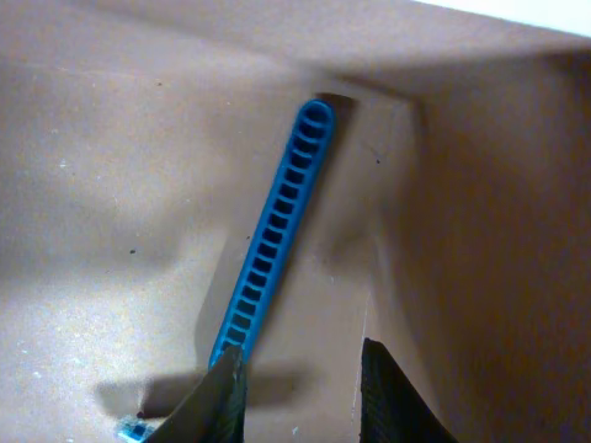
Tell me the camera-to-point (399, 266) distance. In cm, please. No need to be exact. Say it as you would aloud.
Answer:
Thirteen centimetres.
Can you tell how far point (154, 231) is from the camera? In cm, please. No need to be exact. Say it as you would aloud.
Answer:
Twelve centimetres.
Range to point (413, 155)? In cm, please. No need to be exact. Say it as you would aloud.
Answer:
Twelve centimetres.
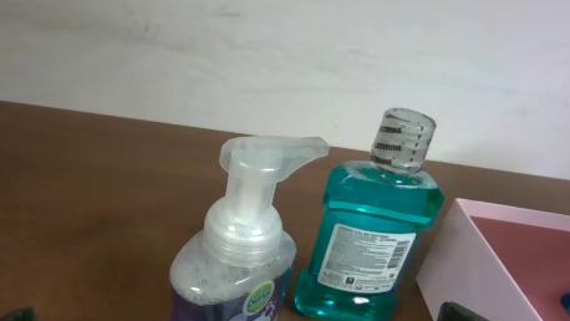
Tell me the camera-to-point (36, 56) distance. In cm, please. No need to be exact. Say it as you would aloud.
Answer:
Fifty-five centimetres.
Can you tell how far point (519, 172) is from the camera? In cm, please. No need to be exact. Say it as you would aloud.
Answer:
Sixty-eight centimetres.
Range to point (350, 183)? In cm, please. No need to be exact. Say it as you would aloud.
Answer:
Twenty-six centimetres.
